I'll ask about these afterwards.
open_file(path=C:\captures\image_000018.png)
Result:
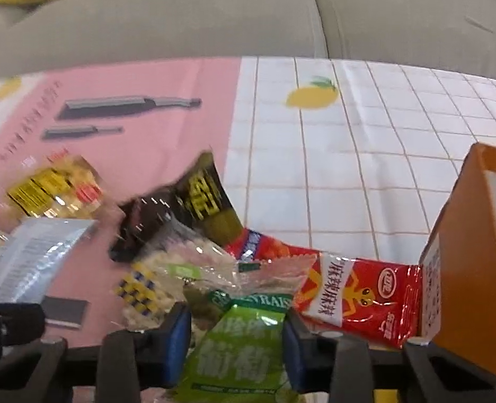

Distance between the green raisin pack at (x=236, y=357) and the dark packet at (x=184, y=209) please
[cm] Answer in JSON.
{"answer_cm": 16.5}
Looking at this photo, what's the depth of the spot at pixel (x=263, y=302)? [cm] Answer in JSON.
{"answer_cm": 12.2}
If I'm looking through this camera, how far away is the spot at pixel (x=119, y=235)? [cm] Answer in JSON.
{"answer_cm": 26.9}
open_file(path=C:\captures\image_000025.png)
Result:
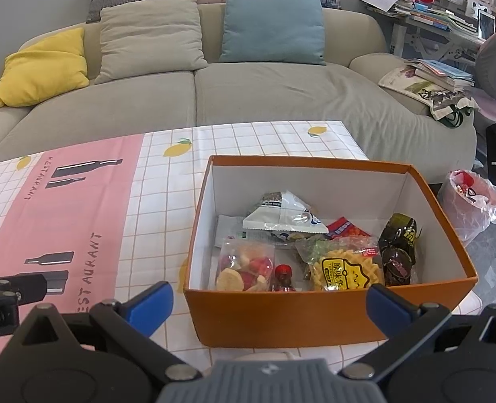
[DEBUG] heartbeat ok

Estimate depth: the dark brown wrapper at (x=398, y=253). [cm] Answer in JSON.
{"answer_cm": 33.2}
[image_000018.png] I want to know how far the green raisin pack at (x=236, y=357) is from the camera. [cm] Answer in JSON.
{"answer_cm": 11.3}
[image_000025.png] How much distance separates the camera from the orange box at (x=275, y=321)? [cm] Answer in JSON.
{"answer_cm": 25.8}
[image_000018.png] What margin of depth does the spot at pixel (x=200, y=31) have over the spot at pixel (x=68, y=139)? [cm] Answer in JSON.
{"answer_cm": 18.3}
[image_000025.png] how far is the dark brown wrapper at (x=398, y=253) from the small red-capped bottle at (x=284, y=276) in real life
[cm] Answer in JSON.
{"answer_cm": 14.4}
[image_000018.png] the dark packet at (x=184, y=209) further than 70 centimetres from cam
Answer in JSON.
{"answer": false}
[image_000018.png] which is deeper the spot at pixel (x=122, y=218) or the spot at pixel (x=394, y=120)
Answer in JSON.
{"answer": "spot at pixel (x=394, y=120)"}
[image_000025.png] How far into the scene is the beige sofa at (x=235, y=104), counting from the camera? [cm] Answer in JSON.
{"answer_cm": 80.7}
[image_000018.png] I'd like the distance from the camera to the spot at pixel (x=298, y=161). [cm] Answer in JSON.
{"answer_cm": 34.5}
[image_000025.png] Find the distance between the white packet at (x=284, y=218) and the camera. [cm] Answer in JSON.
{"answer_cm": 36.6}
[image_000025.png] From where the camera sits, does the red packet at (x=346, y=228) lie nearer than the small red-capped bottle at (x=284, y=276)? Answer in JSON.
{"answer": false}
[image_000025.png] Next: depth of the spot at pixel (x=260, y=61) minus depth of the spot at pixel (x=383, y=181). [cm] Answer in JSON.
{"answer_cm": 73.6}
